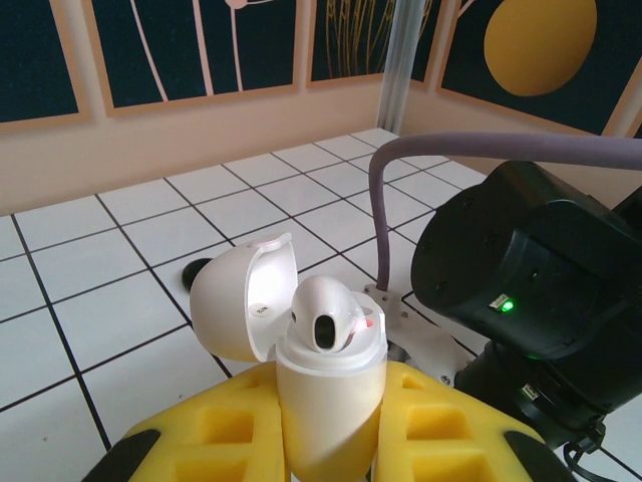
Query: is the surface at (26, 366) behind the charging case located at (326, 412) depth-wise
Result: yep
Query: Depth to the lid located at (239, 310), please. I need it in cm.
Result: about 7.0 cm
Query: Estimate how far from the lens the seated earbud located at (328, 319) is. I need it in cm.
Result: about 6.8 cm
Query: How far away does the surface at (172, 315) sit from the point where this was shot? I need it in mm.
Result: about 390 mm
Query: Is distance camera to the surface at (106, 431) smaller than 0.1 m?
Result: nope
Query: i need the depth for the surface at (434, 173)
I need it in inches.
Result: about 28.4 in
